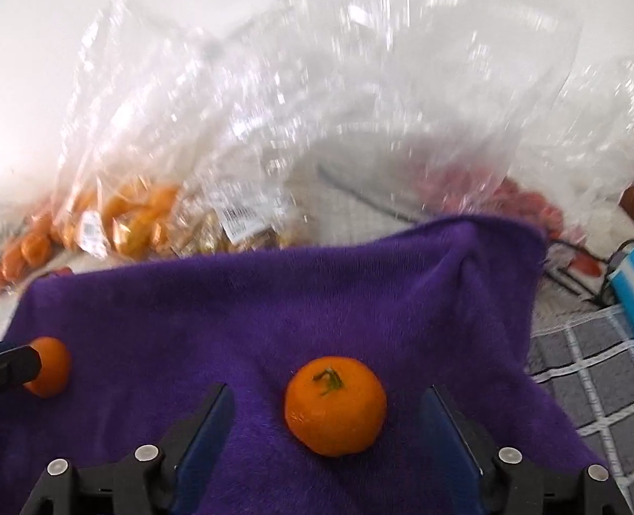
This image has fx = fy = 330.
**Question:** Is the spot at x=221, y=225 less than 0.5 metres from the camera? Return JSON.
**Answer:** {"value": true}

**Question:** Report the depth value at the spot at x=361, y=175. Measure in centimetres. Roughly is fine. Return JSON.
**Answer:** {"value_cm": 20}

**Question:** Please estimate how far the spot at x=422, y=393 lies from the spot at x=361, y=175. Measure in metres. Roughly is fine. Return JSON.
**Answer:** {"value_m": 0.13}

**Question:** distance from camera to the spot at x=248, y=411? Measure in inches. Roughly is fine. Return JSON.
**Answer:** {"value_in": 6}

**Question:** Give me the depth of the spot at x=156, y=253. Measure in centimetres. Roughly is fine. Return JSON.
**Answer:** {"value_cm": 25}

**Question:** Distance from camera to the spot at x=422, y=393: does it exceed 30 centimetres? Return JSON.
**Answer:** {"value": false}

